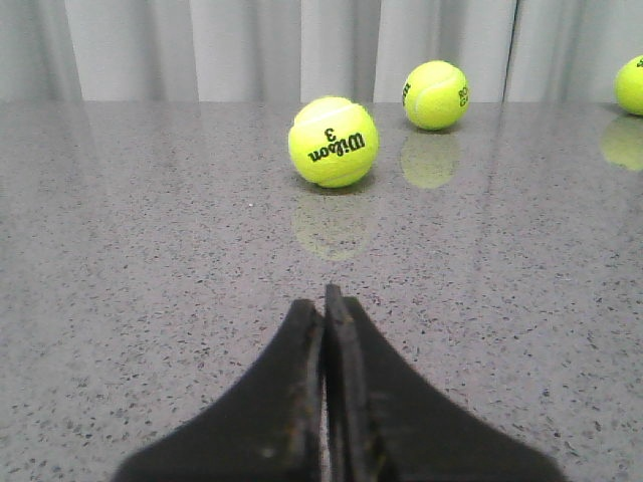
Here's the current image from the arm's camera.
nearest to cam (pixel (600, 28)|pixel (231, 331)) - Pixel (231, 331)
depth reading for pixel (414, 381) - 0.081 m
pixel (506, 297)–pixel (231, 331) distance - 0.141 m
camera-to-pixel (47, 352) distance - 0.229 m
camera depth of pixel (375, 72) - 0.632 m
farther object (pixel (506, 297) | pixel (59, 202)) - Pixel (59, 202)
